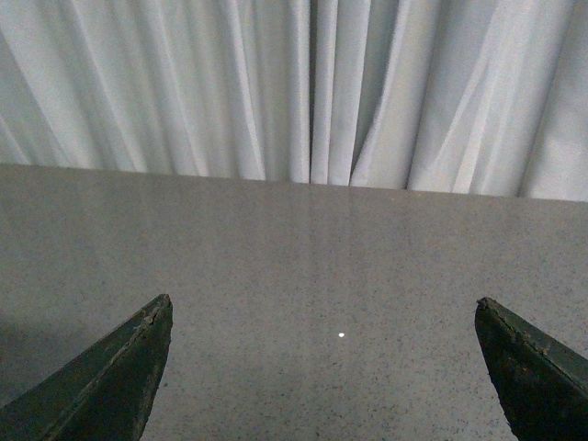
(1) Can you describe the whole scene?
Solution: A flat, speckled grey surface fills most of the view, with a small pale speck on it between two dark, ridged gripper fingers. Behind the surface, a pale curtain hangs in vertical folds across the whole width. Nothing is being held by the gripper.
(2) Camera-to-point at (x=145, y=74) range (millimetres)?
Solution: About 658 mm.
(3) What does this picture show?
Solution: It shows a mostly bare grey surface in front of a pale pleated curtain, with two dark gripper fingers at the lower corners.
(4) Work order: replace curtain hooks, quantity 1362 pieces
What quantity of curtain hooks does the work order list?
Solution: The work order lists 1362 pieces.
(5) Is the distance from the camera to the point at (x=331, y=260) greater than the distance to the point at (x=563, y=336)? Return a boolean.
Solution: True
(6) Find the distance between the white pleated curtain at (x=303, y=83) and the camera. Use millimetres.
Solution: About 583 mm.
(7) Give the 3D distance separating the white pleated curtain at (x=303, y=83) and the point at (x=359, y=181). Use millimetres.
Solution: About 201 mm.
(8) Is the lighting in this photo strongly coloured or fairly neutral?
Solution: The lighting is fairly neutral, with almost everything appearing in shades of grey.
